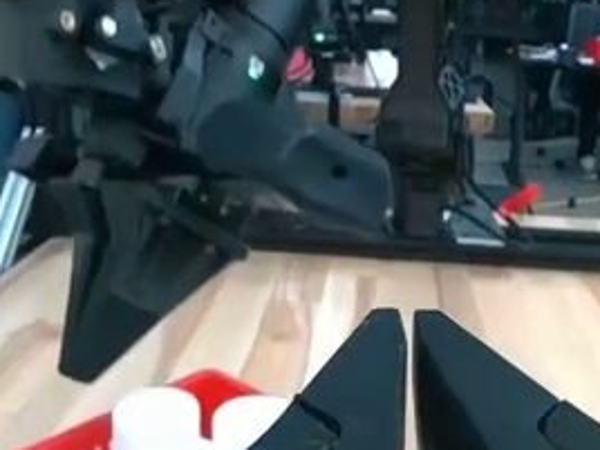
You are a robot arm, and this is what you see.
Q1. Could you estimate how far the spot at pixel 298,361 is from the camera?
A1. From the lens, the spot at pixel 298,361 is about 507mm away.

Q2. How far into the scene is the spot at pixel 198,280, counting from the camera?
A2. The estimated depth of the spot at pixel 198,280 from the camera is 294mm.

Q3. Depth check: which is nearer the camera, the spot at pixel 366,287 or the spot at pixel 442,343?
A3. When the spot at pixel 366,287 and the spot at pixel 442,343 are compared by distance to the camera, the closer is the spot at pixel 442,343.

